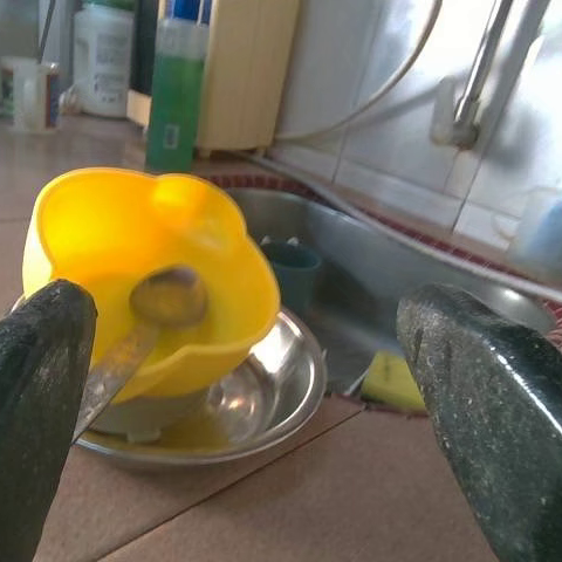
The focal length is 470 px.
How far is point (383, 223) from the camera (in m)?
0.568
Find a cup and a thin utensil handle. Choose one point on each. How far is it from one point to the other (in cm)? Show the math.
Cup: pixel (29, 82), depth ≈ 63.6 cm
Thin utensil handle: pixel (121, 362), depth ≈ 15.5 cm
Difference across the image ≈ 36.7 cm
Depth difference = 63.6 - 15.5 = 48.1 cm
Distance = √(difference across the image² + depth difference²) = √(36.7² + 48.1²) = 60.5 cm
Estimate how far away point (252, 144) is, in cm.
72.7
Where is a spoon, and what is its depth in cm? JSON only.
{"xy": [168, 301], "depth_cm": 21.8}
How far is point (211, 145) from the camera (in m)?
0.671
